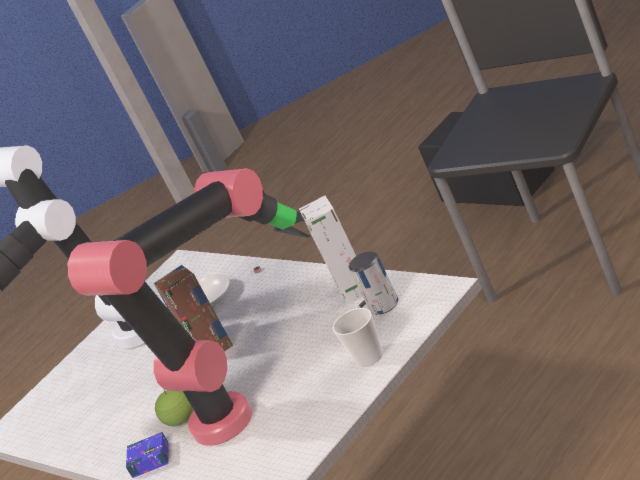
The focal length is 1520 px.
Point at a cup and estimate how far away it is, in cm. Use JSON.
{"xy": [359, 336], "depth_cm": 299.2}
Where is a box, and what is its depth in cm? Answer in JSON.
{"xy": [147, 455], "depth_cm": 304.2}
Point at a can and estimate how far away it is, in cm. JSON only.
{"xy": [373, 283], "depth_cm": 313.6}
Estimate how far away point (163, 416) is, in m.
3.107
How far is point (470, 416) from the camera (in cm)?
391.2
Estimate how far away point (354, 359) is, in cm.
304.3
